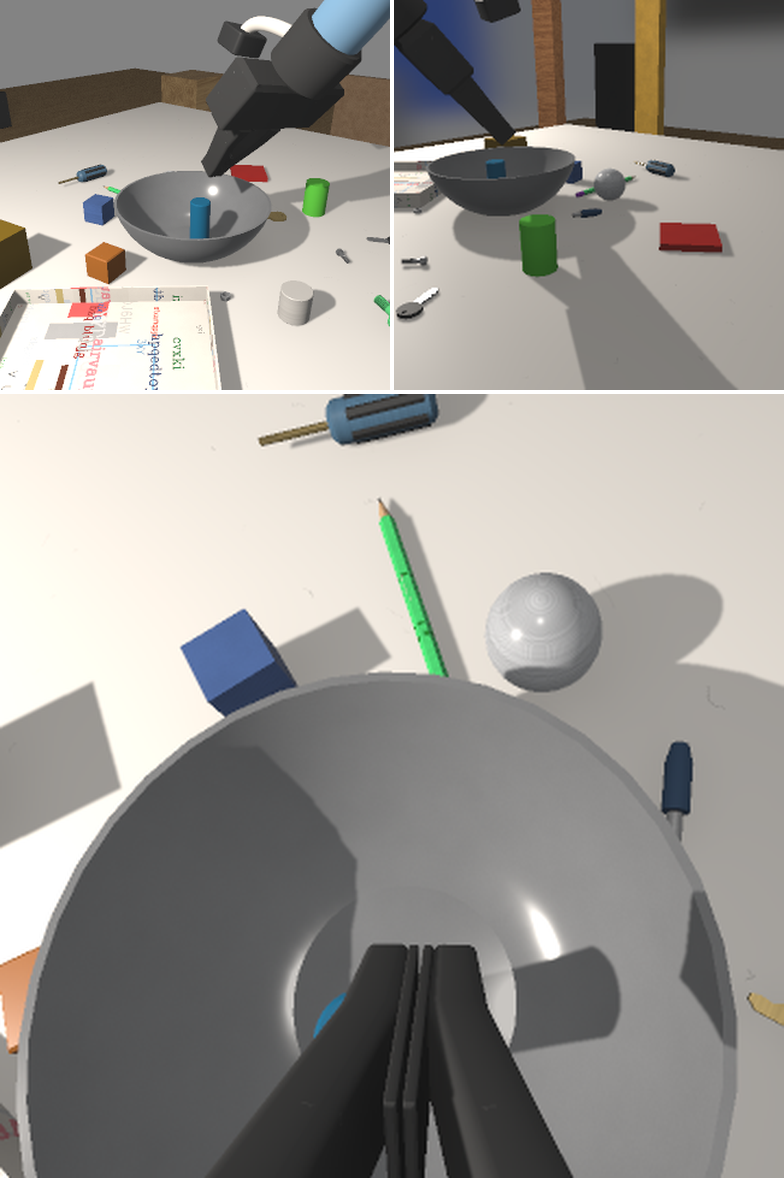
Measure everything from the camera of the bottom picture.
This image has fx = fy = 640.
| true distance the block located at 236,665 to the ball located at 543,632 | 0.117m |
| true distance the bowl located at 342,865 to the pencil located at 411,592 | 0.118m |
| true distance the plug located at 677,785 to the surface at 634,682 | 0.048m |
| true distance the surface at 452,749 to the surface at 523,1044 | 0.098m |
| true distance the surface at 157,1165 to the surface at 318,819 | 0.113m |
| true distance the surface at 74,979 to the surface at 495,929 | 0.130m |
